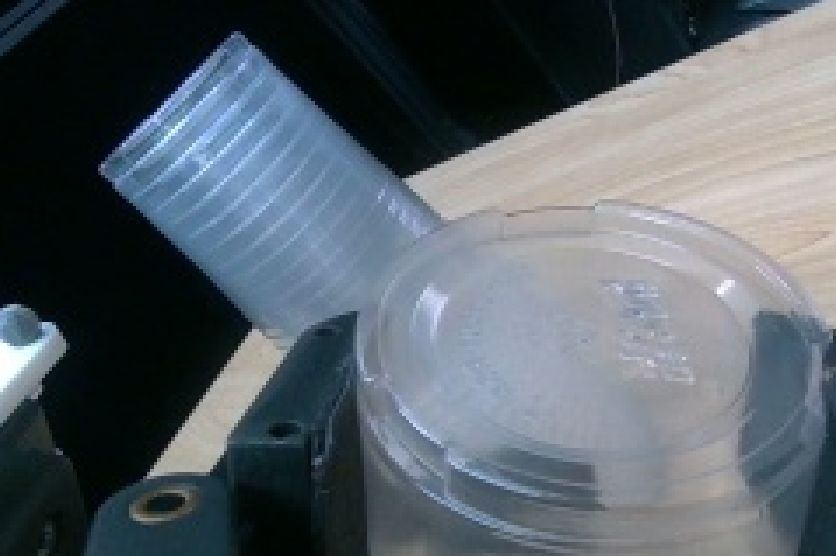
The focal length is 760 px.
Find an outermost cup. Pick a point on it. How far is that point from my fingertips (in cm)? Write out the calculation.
Where the fingertips would meet: pixel (552, 378), depth ≈ 11.2 cm
Outermost cup: pixel (589, 344), depth ≈ 9.0 cm
Forward = object depth - fingertip depth = 9.0 - 11.2 = -2.2 cm
Right of the fingertips ≈ 0.3 cm
Down from the fingertips ≈ -0.5 cm
Distance = √(forward² + right² + down²) = √((-2.2)² + 0.3² + (-0.5)²) = 2.3 cm
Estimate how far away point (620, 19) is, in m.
1.506
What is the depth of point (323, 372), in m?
0.088
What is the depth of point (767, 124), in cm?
36.1
